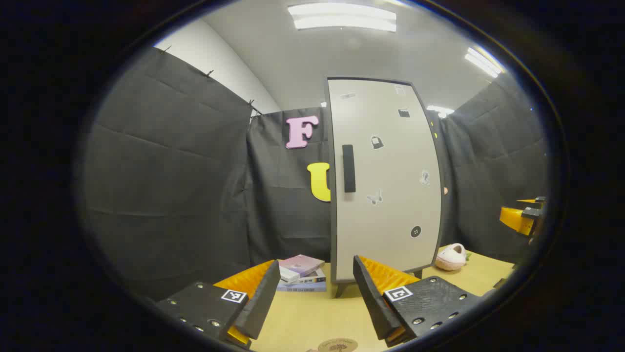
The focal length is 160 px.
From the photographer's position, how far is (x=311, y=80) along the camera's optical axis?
89.33 inches

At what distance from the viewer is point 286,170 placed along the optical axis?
116.2 centimetres

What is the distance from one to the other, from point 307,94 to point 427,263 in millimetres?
3226

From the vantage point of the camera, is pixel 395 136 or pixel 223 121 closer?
pixel 395 136

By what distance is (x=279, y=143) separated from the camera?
124.4cm

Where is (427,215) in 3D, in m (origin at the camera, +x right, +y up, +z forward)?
(0.356, -0.134, 0.374)

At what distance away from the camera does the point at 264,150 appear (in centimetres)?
122.2

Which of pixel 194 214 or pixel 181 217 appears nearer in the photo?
pixel 181 217

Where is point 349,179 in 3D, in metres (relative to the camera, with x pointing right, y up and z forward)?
(0.108, -0.006, 0.436)

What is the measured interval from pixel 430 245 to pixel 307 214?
2.652ft

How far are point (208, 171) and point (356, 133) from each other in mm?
877

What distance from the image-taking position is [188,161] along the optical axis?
26.43 inches

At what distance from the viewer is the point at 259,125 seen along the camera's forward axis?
4.285 feet

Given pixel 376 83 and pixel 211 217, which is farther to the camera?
pixel 211 217

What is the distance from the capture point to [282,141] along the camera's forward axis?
1.255 m

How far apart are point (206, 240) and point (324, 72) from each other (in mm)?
2868

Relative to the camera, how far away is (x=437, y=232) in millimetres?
355
